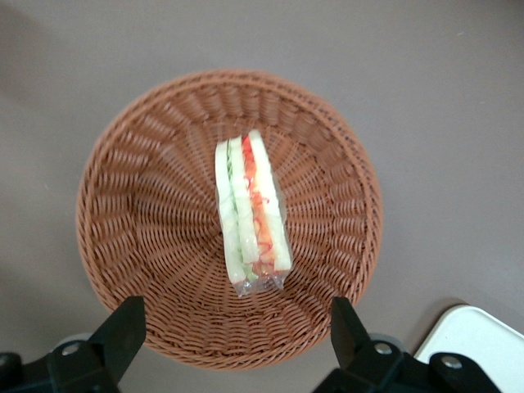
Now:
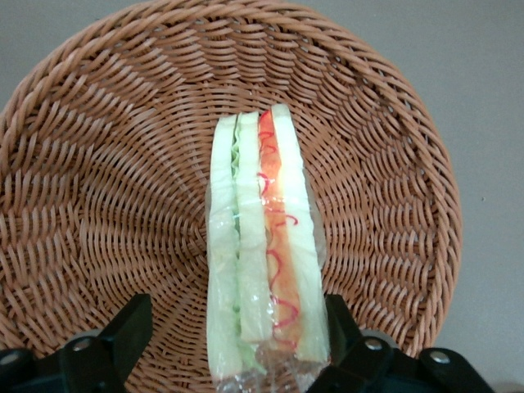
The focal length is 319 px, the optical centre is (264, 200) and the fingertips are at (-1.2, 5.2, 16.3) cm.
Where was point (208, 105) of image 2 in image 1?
[208, 136]
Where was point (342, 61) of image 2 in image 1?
[287, 100]
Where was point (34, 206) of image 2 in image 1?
[109, 217]
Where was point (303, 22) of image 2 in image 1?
[259, 81]
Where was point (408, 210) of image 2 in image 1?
[348, 185]
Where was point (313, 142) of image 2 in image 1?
[280, 150]
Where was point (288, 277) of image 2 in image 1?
[265, 230]
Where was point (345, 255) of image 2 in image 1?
[314, 222]
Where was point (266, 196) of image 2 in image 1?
[250, 189]
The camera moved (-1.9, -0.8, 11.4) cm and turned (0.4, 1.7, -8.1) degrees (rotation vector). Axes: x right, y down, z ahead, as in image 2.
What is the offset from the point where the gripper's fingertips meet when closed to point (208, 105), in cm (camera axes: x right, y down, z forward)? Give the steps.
Match in image 1: (208, 136)
Lens distortion: small
Corrected for the turn = (208, 136) rotated by (-0.4, -1.7, 8.1) degrees = (208, 130)
Parallax in y = 130 - 105 = 25 px
Pixels from centre = 130 - 200 = -70 px
Depth = (focal length * move down - pixels from centre * move ahead) / parallax = (319 * (-0.8) - (-70) * 11.4) / 25 = (-255.2 - (-798)) / 25 = 542.8 / 25 = 21.7 cm
Right of the camera = (x - centre x) * depth / focal length = (208 - 264) * 21.7 / 319 = -3.8 cm
Down from the camera = (y - centre y) * depth / focal length = (105 - 200) * 21.7 / 319 = -6.5 cm
Offset = (right, down, depth) - fingertips = (-3.8, -6.5, 21.7) - (-1.2, 5.2, 16.3) = (-2.6, -11.7, 5.4) cm
Between the fingers? no
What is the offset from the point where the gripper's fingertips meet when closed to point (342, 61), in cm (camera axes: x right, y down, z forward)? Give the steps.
Match in image 1: (287, 100)
Lens distortion: small
Corrected for the turn = (287, 100) rotated by (-0.4, -1.7, 8.1) degrees = (291, 106)
Parallax in x = 291 - 342 = -51 px
Pixels from centre = 291 - 264 = 27 px
Depth = (focal length * move right - pixels from centre * move ahead) / parallax = (319 * (-1.9) - 27 * 11.4) / (-51) = (-606.1 - 307.8) / (-51) = -913.9 / (-51) = 17.9 cm
Right of the camera = (x - centre x) * depth / focal length = (342 - 264) * 17.9 / 319 = 4.4 cm
Down from the camera = (y - centre y) * depth / focal length = (61 - 200) * 17.9 / 319 = -7.8 cm
Offset = (right, down, depth) - fingertips = (4.4, -7.8, 17.9) - (-1.2, 5.2, 16.3) = (5.6, -13.0, 1.6) cm
Between the fingers? no
